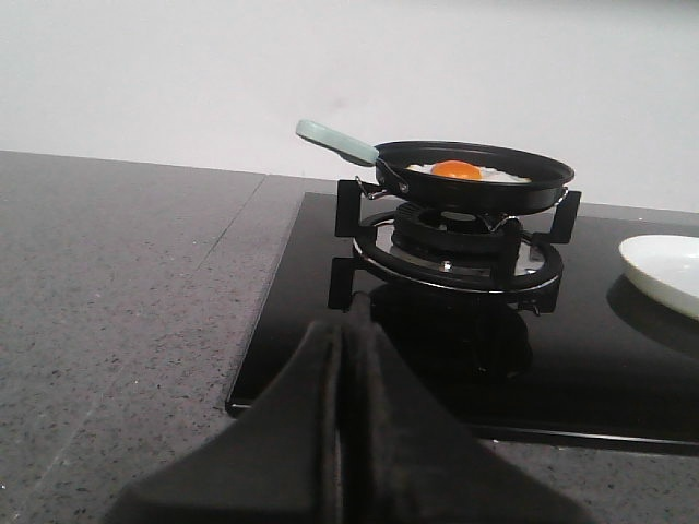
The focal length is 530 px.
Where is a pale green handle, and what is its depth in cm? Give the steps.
Location: (334, 142)
Edges: (296, 125), (376, 161)
Span in the image = √((376 - 296)² + (161 - 125)²) = 88 px
True span ≈ 6.2 cm
Distance from the camera = focal length × true span / span in the image = 530 × 6.2 / 88 = 37.3 cm
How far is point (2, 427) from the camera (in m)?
0.23
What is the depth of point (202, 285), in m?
0.38
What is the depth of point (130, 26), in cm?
66.2
